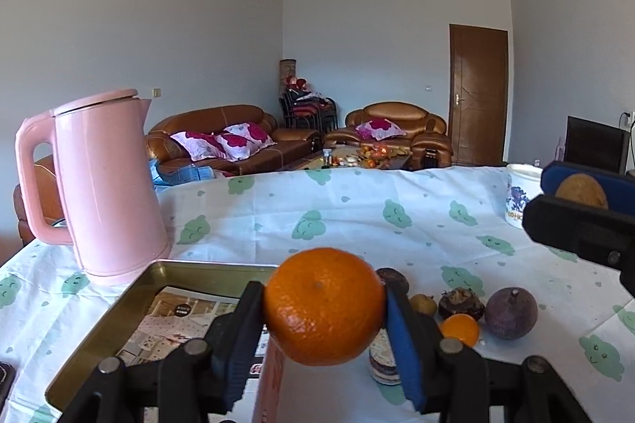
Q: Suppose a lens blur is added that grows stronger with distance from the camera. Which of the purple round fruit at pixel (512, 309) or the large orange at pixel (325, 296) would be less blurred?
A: the large orange
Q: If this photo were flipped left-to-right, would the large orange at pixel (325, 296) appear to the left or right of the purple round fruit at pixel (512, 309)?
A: right
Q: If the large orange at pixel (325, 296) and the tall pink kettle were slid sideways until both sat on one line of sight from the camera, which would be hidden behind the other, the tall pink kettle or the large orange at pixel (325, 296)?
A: the tall pink kettle
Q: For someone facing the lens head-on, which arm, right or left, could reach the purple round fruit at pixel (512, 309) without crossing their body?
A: left
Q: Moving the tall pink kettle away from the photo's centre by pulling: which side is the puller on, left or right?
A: left
